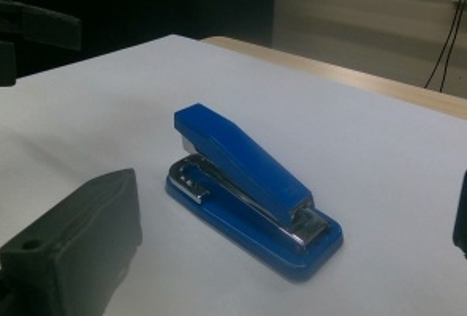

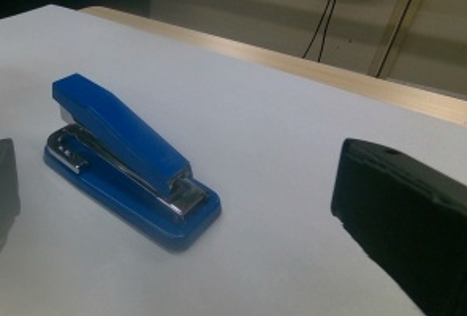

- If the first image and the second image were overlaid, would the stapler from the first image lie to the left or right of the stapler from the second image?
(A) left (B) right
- B
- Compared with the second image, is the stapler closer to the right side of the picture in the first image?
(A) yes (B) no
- A
